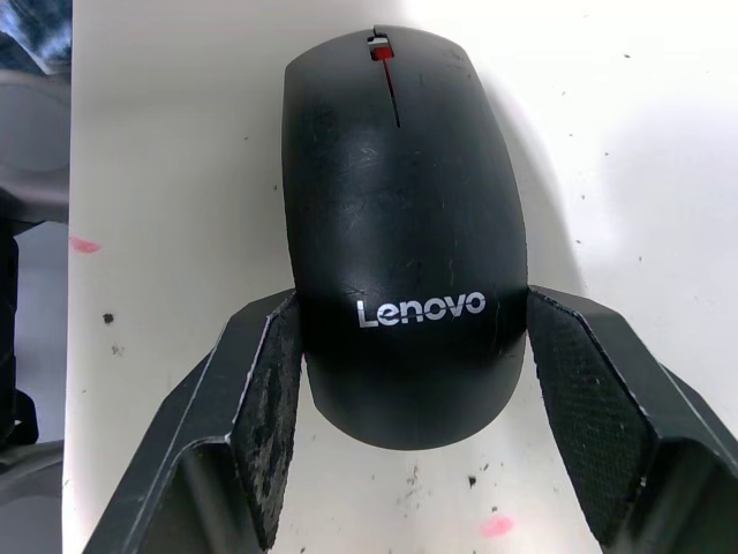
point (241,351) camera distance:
67 millimetres
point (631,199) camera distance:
147 millimetres
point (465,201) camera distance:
95 millimetres
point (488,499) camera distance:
131 millimetres
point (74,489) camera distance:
126 millimetres
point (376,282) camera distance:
87 millimetres
